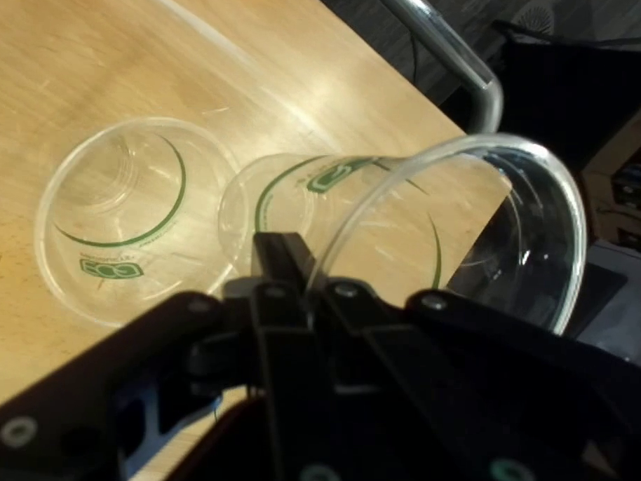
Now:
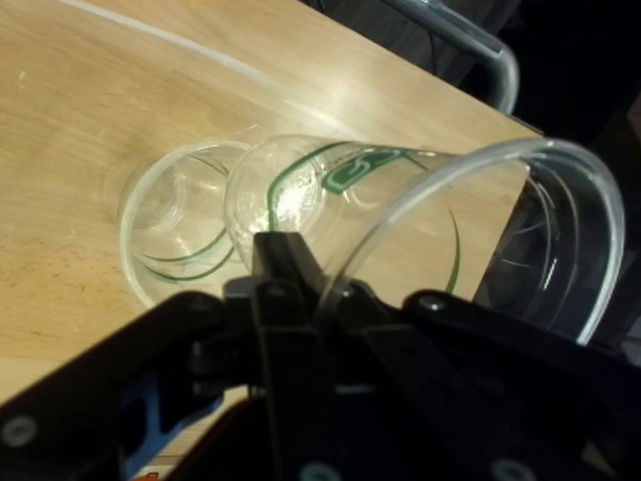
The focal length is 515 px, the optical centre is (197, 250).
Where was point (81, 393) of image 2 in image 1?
on the gripper
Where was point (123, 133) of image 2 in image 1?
[71, 87]
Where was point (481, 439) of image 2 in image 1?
on the gripper
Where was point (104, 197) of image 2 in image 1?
[37, 157]
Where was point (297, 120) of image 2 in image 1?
[271, 112]
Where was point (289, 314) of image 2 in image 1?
on the gripper
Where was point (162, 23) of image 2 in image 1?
out of view
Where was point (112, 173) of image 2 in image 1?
[51, 131]
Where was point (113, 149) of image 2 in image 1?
[56, 104]
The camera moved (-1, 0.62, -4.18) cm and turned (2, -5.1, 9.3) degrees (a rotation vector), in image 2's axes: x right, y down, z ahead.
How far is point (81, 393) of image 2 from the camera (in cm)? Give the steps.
Same point in image 1: it moves with the camera, so can't triangulate
Estimated depth ≈ 9.1 cm
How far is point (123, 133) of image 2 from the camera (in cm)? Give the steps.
Same point in image 1: (71, 87)
Lens distortion: small
Without the rotation = (71, 87) rotated by (-2, 5.1, -9.3) degrees = (97, 128)
Disparity in x = 97 - 123 = -26 px
Pixels from centre = 97 - 197 = -100 px
Depth = (focal length · move right - pixels from centre · move ahead) / disparity = (515 · (-1) - (-100) · (-4.18)) / (-26) = (-515 - 418) / (-26) = -933 / (-26) = 35.9 cm
